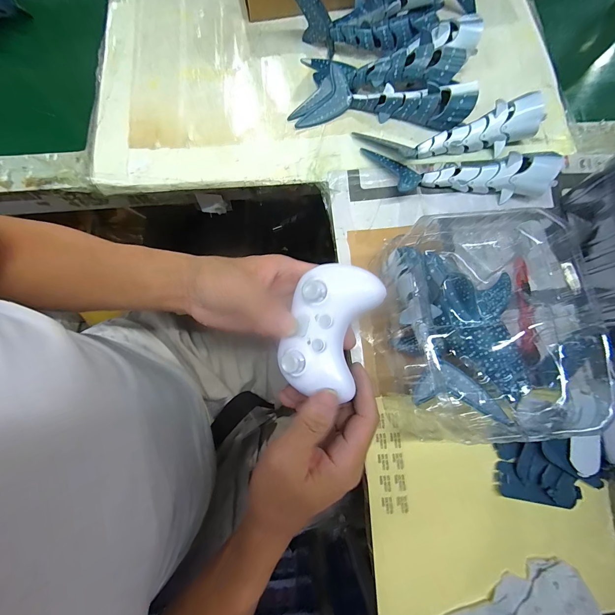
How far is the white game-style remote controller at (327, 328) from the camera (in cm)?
23.9
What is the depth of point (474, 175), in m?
0.331
